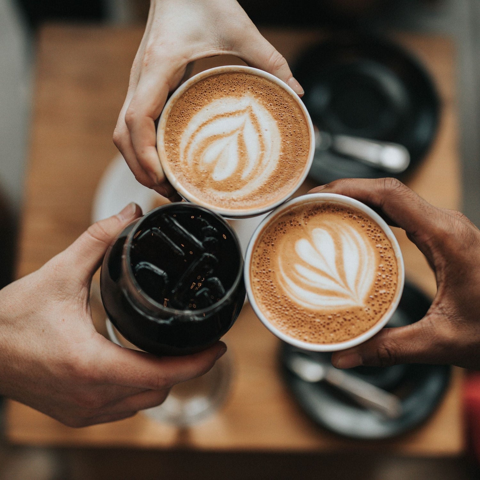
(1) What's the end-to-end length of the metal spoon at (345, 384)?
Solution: 11.5 cm end to end.
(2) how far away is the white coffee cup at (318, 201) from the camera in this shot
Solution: It's 51.4 cm away.
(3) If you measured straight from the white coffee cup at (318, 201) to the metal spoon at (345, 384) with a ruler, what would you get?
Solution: Roughly 23.0 cm.
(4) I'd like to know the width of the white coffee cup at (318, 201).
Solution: Probably around 10.8 cm.
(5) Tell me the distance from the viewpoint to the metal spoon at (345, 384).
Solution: Looks like 67.4 cm.
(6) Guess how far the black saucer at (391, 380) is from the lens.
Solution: The black saucer at (391, 380) sits about 67.6 cm away.
